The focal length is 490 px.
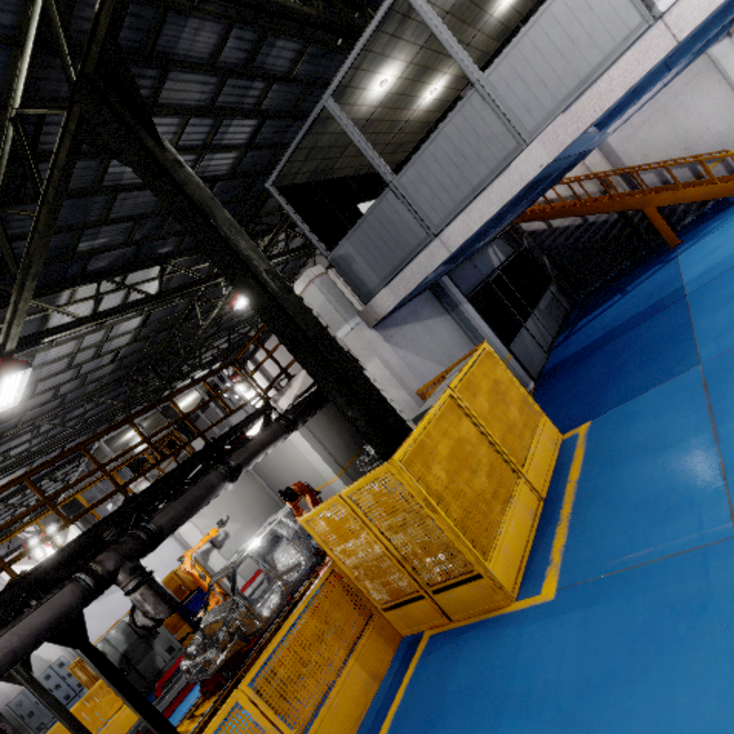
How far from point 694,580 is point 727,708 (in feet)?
3.93

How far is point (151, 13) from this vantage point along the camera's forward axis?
7794 millimetres

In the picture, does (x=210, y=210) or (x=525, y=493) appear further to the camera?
(x=525, y=493)

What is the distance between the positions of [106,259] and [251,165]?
430 cm

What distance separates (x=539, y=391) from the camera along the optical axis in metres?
12.2

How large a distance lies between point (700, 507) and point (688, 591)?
1.09m

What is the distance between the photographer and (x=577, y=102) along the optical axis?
276 inches

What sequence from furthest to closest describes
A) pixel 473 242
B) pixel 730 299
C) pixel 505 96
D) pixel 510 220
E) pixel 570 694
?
pixel 510 220 → pixel 473 242 → pixel 730 299 → pixel 505 96 → pixel 570 694

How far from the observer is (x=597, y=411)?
334 inches

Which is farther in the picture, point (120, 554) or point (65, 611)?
point (120, 554)

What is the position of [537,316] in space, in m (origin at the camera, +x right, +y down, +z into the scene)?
(5.63, -1.62, 15.97)

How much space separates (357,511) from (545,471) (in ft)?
11.0

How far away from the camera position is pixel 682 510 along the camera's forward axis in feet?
15.8

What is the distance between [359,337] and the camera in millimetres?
9838

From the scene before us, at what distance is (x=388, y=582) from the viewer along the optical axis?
6404 millimetres

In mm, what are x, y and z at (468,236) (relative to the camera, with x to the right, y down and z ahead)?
(1741, -2179, 8405)

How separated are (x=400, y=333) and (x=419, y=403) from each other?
192cm

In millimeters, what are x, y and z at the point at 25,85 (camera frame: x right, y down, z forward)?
(-4507, -3705, 7140)

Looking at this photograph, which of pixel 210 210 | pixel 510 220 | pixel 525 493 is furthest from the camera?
pixel 510 220

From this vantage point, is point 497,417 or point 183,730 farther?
point 183,730

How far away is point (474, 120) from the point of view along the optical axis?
25.5 feet

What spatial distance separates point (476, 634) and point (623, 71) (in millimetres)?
7450

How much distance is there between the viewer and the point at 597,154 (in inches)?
670
